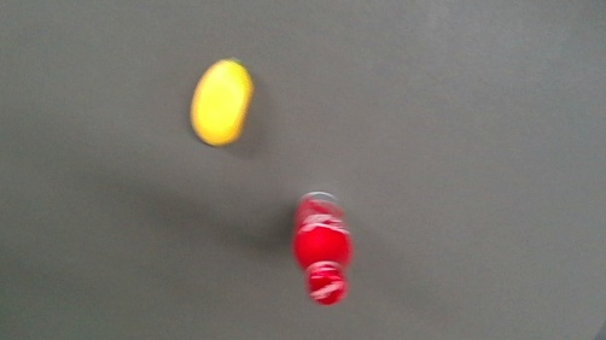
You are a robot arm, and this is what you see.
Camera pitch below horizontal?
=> 78°.
